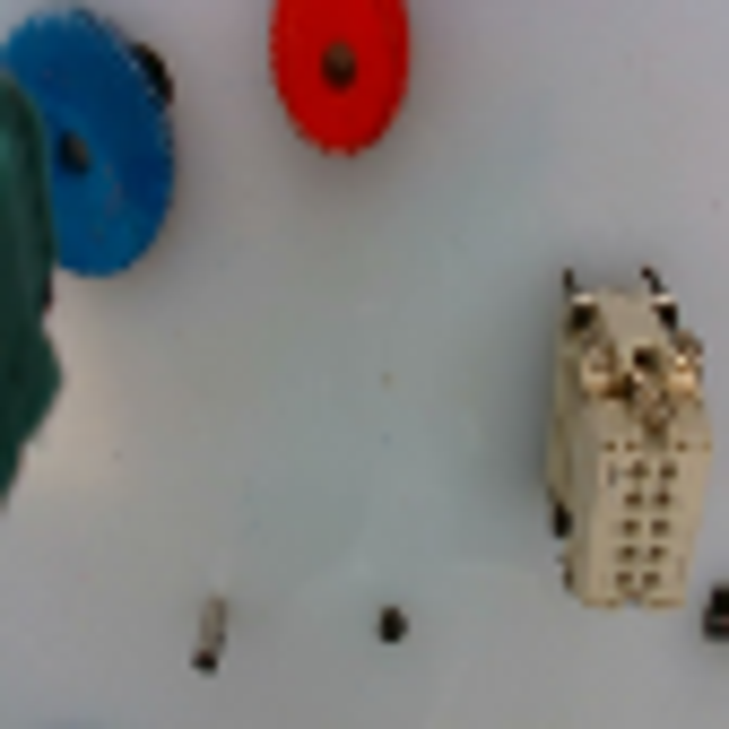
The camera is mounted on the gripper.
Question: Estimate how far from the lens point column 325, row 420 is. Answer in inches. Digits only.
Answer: 12.8

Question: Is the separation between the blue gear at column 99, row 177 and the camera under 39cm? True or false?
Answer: true

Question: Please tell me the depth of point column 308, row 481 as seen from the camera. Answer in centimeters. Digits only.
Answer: 33.8

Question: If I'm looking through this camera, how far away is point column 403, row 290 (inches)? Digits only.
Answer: 11.8

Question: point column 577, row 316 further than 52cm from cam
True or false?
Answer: false

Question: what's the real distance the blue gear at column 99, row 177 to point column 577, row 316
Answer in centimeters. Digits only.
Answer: 22.0

